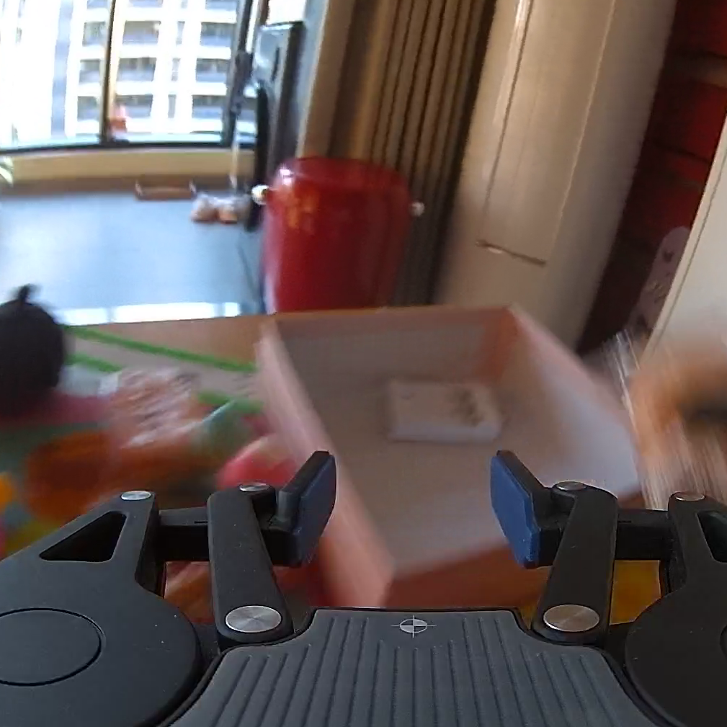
With columns numbered from the left edge, is the column shift that would bring the black plush toy to the centre negative or positive? positive
To centre the black plush toy in a zoomed-in view, which direction should the image itself be dragged, right or left? right
